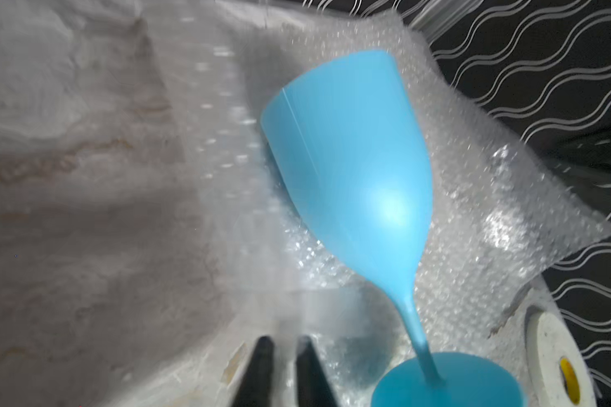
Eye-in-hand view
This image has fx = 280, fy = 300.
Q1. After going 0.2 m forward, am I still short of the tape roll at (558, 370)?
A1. no

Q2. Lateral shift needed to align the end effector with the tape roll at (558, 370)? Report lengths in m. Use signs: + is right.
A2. +0.280

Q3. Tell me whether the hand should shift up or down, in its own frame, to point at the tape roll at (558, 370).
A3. down

